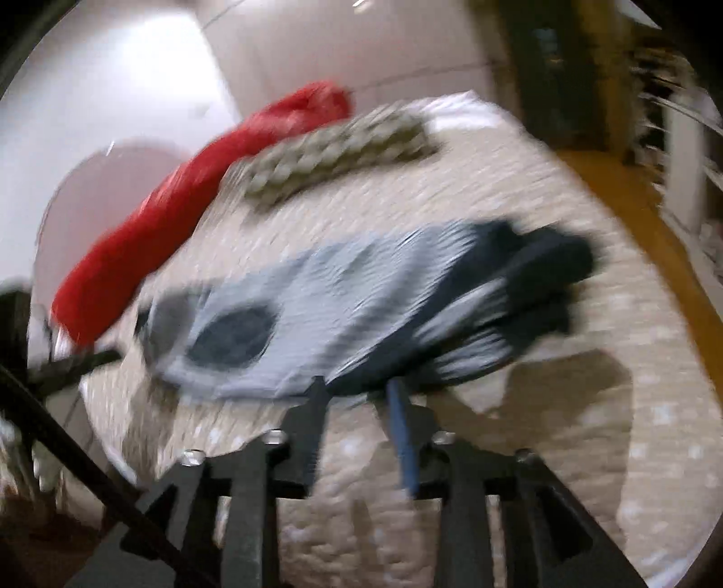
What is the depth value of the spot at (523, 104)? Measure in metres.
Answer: About 1.657 m.
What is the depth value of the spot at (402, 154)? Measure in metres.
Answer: About 0.440 m.
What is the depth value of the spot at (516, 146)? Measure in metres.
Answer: About 0.360 m.
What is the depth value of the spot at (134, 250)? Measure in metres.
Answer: About 0.515 m.
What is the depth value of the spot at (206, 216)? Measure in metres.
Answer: About 0.643 m.
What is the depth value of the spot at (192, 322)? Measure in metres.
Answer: About 0.291 m.
